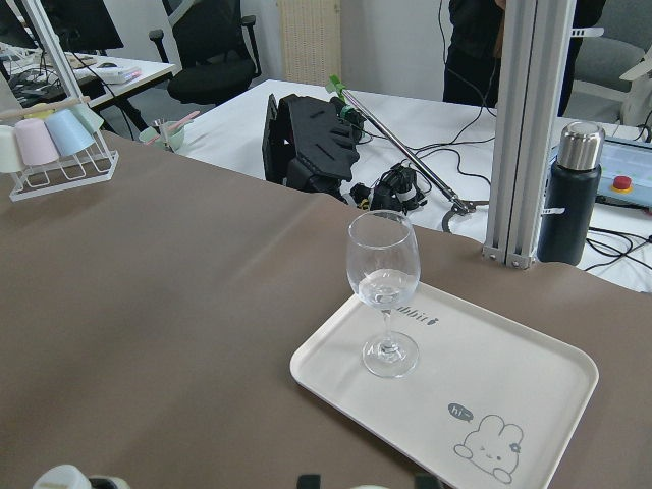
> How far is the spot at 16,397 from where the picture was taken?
Approx. 61.7 centimeters
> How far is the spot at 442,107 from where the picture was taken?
Approx. 138.5 centimeters
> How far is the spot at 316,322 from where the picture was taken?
Approx. 64.6 centimeters
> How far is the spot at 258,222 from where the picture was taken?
Approx. 85.5 centimeters
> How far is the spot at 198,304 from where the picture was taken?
Approx. 70.7 centimeters
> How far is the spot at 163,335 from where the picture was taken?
Approx. 66.6 centimeters
